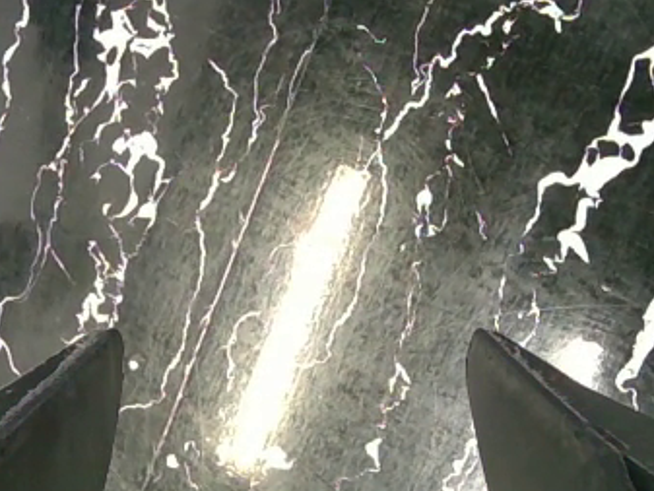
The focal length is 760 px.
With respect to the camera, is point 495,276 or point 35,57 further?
point 35,57

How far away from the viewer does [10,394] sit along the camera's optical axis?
0.355 feet

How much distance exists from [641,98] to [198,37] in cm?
18.1

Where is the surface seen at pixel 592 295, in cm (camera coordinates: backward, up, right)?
(-27.3, -1.8, 9.4)

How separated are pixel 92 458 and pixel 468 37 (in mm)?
213

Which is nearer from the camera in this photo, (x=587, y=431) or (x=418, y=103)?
(x=587, y=431)

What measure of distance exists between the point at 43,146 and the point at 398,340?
201 mm

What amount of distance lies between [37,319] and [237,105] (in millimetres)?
157

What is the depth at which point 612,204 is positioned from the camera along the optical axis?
0.880 ft

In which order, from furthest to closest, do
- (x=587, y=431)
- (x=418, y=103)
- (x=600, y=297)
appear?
1. (x=418, y=103)
2. (x=600, y=297)
3. (x=587, y=431)

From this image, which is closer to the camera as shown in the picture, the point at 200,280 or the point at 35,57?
the point at 200,280

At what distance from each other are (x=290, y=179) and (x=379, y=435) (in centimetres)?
11.2

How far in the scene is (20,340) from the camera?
388mm

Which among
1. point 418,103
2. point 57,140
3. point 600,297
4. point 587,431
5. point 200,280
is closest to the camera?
point 587,431

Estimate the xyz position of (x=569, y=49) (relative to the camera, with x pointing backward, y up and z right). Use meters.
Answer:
(-0.270, 0.069, 0.085)

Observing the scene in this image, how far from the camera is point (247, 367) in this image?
1.094 feet

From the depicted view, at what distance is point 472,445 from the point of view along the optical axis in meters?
0.296

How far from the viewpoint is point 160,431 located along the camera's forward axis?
1.169 ft

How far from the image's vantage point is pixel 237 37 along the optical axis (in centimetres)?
32.2

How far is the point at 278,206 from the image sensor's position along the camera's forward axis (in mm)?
321

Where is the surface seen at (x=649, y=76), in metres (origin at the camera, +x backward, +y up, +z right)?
(-0.260, 0.057, 0.109)

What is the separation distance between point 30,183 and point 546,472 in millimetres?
331

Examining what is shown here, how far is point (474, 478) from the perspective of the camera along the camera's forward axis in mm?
296
